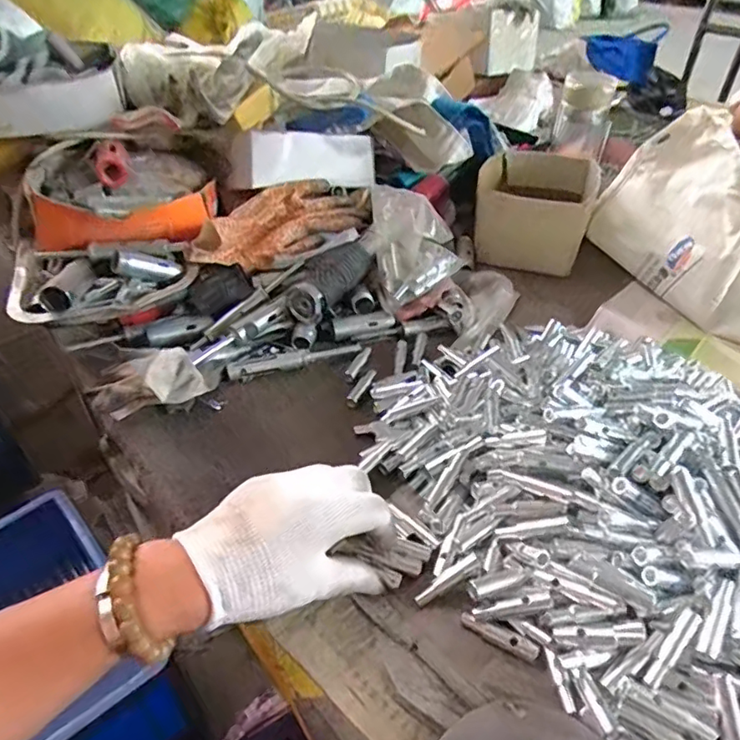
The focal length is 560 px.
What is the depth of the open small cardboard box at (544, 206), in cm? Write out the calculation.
Endpoints: (537, 151), (537, 274)
Physical size ~ 16.7 cm
Size in pixels = 274 - 151 = 123 px
Depth = focal length * physical size / size in pixels = 560 * 16.7 / 123 = 76.0 cm
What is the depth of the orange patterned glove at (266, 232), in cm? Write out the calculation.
Endpoints: (185, 255), (368, 192)
Physical size ~ 22.2 cm
Size in pixels = sqrt((368 - 185)**2 + (255 - 192)**2) = 194 px
Depth = focal length * physical size / size in pixels = 560 * 22.2 / 194 = 64.1 cm
